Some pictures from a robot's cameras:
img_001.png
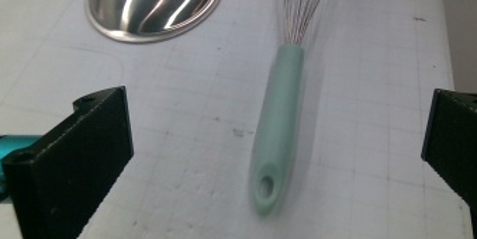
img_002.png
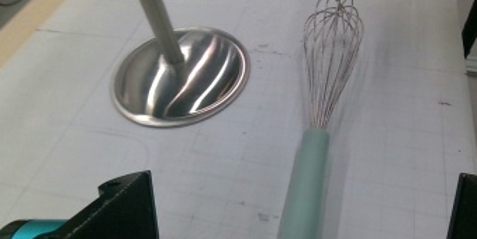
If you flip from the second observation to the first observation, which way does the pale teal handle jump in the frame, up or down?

Up

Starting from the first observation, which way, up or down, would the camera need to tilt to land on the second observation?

Up

